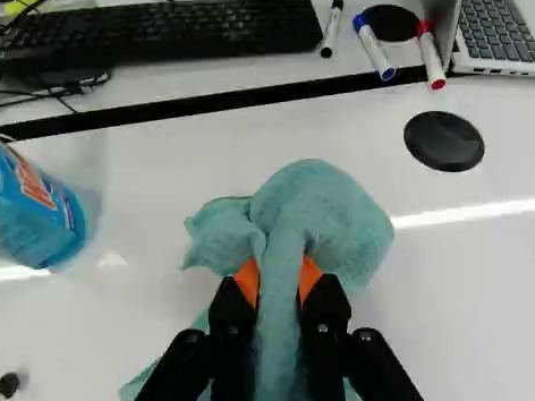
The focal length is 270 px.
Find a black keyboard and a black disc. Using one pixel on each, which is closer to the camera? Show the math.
Black keyboard: at (162, 31), depth: about 35.7 cm
Black disc: at (443, 139), depth: about 31.4 cm
Comparison: 31.4 < 35.7
Closer: black disc
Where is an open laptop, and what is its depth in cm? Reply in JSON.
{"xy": [499, 23], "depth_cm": 37.4}
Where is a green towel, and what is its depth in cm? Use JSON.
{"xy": [322, 212], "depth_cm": 16.9}
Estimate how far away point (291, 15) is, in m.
0.374
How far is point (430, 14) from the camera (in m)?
0.374
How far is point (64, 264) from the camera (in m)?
0.267
